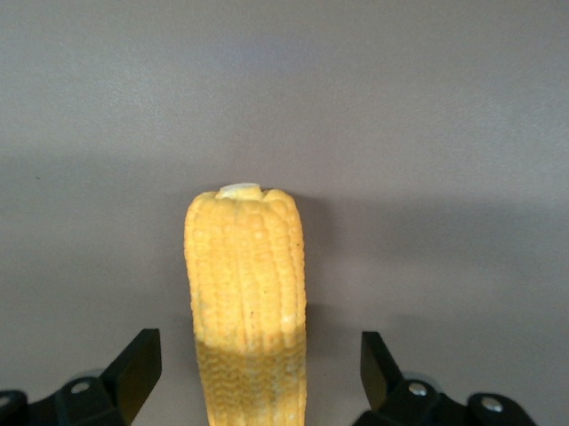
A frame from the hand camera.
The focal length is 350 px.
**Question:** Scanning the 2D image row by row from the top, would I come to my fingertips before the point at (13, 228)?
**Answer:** No.

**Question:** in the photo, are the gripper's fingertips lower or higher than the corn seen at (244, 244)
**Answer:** Lower.

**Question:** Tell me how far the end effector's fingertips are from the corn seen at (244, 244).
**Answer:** 0.061 metres.

